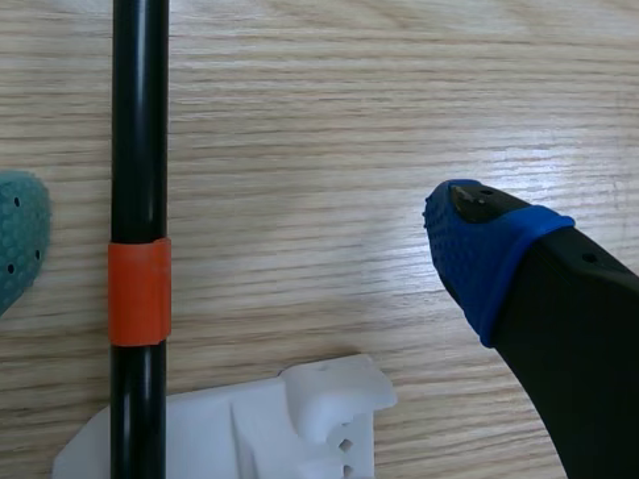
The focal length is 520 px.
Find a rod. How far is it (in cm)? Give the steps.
Position in the image: (141, 63)
Edge pixels: (112, 181), (166, 181)
Size in the image = 166 - 112 = 54 px
True size ≈ 1.1 cm
Distance from the camera = focal length * true size / size in the image = 520 * 1.1 / 54 = 10.6 cm
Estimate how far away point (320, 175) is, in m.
0.147
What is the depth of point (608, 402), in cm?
7.1
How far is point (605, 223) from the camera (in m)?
0.178
